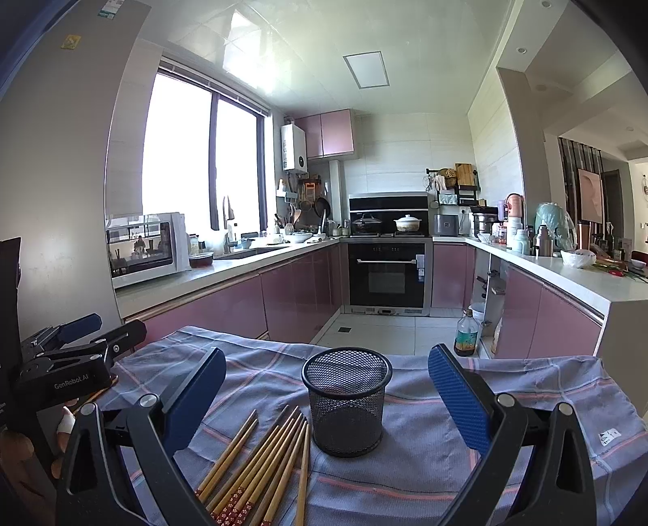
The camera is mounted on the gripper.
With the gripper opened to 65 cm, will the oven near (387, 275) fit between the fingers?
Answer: no
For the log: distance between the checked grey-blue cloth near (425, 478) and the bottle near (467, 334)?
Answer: approx. 165.1 cm
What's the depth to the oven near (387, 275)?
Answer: approx. 240.9 cm
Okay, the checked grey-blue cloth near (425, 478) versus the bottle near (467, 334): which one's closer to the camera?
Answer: the checked grey-blue cloth
